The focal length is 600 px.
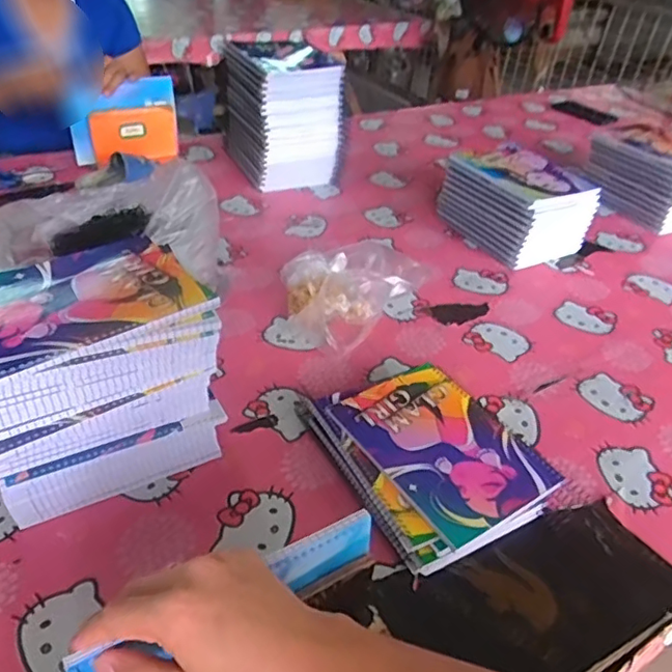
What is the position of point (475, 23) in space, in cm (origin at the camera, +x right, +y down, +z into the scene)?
(55.5, -124.5, 241.5)

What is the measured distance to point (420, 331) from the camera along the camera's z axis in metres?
0.836

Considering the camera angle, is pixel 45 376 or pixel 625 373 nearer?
pixel 45 376

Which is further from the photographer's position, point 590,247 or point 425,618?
point 590,247

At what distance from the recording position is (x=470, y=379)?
76.3 cm

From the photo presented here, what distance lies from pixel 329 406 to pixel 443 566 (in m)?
0.201

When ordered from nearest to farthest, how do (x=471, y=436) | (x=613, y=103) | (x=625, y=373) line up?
(x=471, y=436), (x=625, y=373), (x=613, y=103)

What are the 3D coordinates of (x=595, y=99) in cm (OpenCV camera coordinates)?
(82.8, -75.6, 194.4)

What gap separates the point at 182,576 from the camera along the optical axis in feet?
1.028

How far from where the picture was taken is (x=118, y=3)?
137.2cm

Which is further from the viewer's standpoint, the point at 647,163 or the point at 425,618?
the point at 647,163

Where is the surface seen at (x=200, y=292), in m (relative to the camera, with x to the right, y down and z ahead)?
(-0.120, -0.038, 0.531)

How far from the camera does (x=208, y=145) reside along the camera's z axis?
1.319 meters

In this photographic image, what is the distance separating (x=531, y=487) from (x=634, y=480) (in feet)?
0.499

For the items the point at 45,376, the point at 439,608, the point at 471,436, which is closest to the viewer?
the point at 45,376

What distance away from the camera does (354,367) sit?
2.473 ft

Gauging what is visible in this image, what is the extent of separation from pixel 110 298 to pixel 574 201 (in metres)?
0.729

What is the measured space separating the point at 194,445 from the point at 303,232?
21.29 inches

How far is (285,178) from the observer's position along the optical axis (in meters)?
1.136

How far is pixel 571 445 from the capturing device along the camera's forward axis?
693 millimetres

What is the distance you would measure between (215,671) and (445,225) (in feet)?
3.021

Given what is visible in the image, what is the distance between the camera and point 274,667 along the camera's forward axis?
0.969 feet

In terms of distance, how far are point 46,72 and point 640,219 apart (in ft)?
4.013
